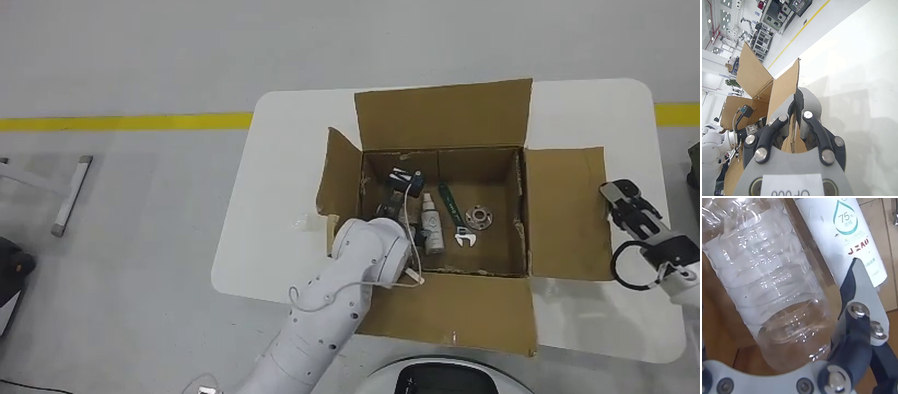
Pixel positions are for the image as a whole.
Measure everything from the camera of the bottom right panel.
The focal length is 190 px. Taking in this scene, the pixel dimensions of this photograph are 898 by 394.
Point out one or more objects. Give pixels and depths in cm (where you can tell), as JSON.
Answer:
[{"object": "clear bottle", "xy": [747, 241]}, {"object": "spray bottle", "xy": [832, 203], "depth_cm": 12.4}]

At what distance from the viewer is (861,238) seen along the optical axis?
0.451 feet

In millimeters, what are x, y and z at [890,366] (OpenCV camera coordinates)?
(37, 28, 89)

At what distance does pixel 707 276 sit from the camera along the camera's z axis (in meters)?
0.181

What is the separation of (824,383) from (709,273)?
0.158 metres

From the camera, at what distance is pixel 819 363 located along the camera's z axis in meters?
0.072

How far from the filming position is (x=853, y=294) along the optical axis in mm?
107

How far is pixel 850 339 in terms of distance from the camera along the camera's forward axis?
84 millimetres

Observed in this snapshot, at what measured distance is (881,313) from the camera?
3.93 inches

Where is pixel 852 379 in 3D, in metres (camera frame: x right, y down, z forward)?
(0.017, 0.028, 0.074)

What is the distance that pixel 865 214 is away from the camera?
0.523 feet

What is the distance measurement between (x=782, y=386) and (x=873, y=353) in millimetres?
47

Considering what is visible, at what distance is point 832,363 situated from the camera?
7.1 cm
